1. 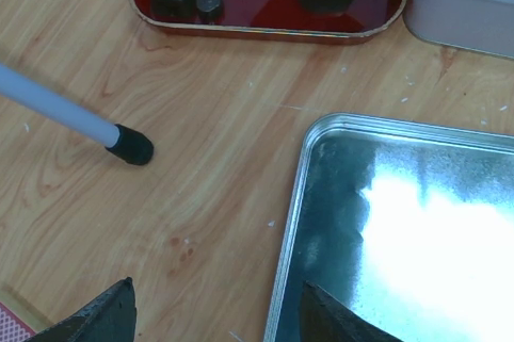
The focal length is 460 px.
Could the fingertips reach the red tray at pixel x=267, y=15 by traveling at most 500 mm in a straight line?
Yes

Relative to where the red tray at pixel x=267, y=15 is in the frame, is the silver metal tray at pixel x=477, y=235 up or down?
Down

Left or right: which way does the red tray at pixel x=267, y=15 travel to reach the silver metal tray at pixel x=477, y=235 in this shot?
Right

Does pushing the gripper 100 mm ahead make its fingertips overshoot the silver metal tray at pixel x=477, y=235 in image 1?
Yes

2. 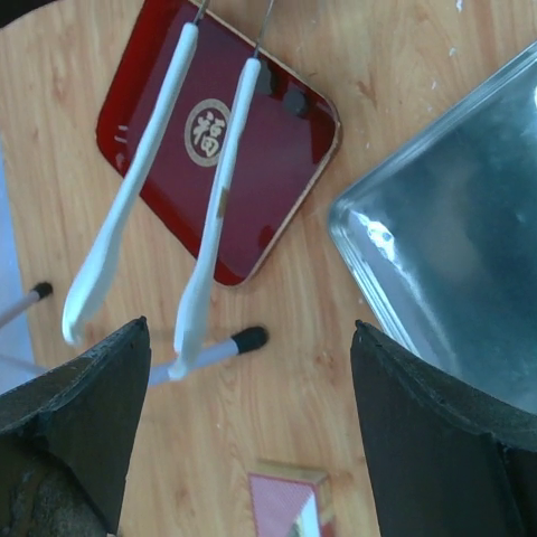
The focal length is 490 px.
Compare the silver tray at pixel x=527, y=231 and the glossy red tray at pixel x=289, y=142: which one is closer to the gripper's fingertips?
The silver tray

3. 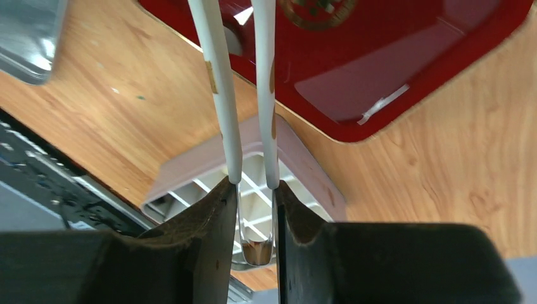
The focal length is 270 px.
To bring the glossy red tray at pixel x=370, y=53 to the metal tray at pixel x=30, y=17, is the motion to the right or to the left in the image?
Left

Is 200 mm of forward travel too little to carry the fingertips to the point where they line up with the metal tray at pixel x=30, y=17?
No

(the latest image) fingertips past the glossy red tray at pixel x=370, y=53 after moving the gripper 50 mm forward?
No

